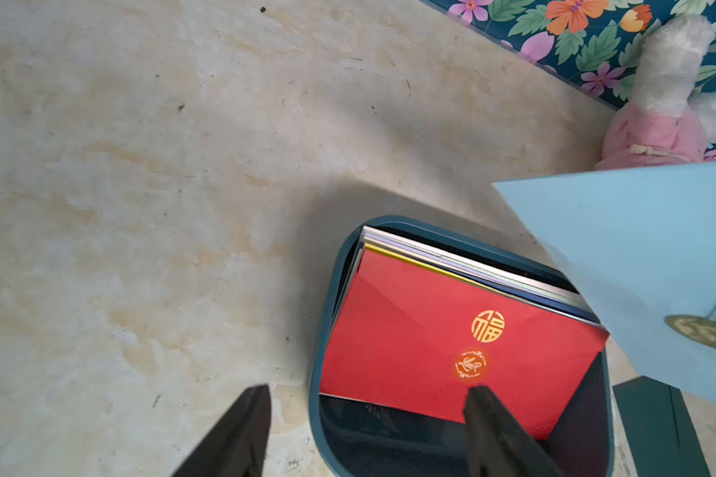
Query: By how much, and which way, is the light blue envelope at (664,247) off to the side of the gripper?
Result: 10cm right.
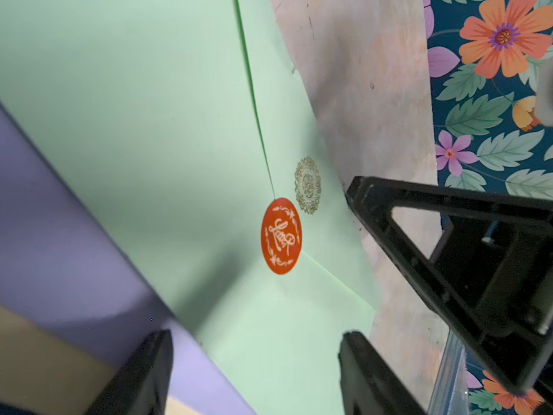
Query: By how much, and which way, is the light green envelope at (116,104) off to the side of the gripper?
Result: 4cm left.
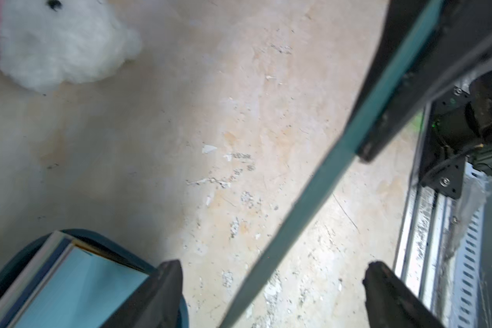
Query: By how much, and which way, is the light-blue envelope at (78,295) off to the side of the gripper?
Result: 16cm left.
